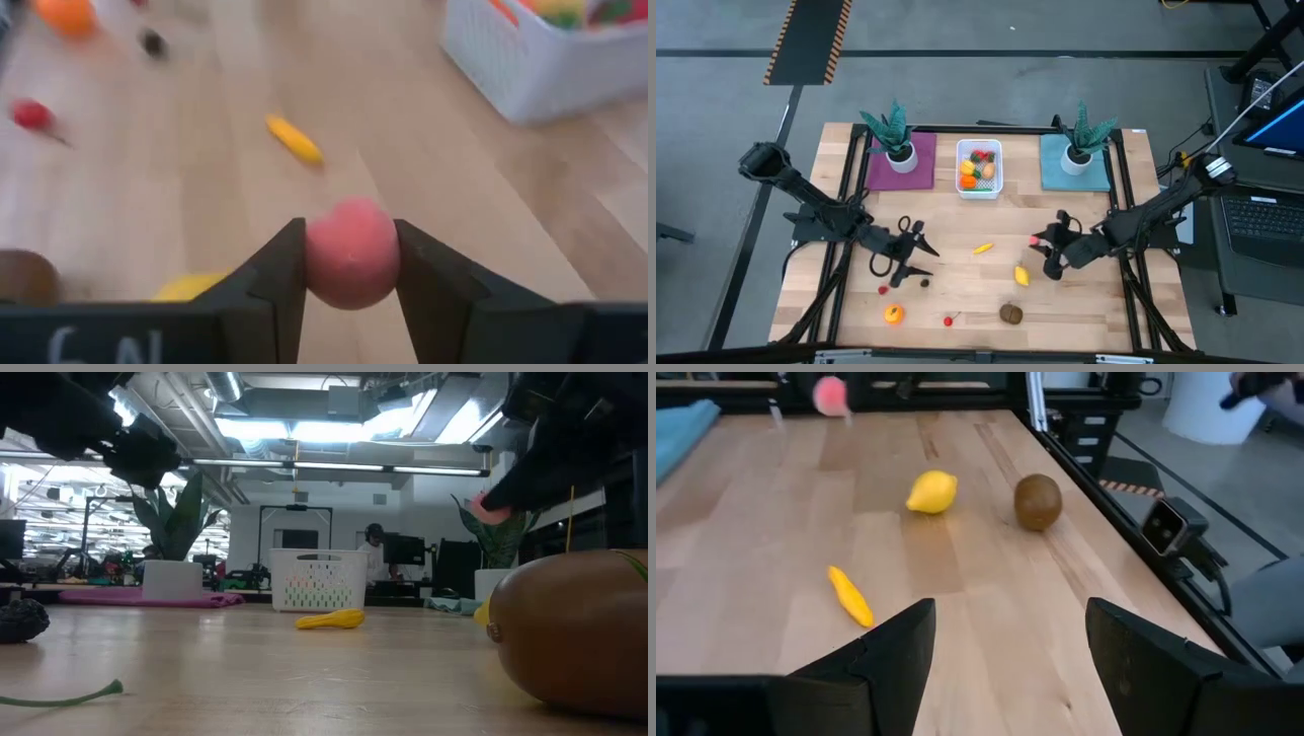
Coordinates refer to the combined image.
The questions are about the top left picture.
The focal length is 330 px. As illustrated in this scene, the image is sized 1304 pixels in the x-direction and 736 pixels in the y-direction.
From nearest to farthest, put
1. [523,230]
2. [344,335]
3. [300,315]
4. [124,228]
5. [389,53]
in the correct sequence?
[300,315]
[344,335]
[523,230]
[124,228]
[389,53]

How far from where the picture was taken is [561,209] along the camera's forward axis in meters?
0.229

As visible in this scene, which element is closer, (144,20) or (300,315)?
(300,315)

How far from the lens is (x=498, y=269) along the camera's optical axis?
0.682 ft

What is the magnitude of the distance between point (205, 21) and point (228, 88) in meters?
0.129

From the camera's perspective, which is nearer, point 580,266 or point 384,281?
point 384,281

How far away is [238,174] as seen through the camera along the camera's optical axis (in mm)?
264

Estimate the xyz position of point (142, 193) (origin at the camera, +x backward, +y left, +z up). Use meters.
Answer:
(-0.259, 0.144, -0.011)

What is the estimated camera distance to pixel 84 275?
0.223 meters

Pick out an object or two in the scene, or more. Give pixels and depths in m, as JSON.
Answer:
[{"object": "small pink-red round fruit", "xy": [350, 251], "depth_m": 0.093}]

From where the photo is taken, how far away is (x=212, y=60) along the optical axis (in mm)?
347

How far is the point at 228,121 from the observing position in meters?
0.297

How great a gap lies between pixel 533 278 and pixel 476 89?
0.175m

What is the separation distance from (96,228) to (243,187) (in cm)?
11.3

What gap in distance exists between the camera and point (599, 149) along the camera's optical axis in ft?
0.839

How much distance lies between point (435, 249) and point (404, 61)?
28.7cm

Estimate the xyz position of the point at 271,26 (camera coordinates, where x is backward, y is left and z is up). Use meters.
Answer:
(-0.374, 0.060, 0.175)

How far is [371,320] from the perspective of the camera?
0.195m
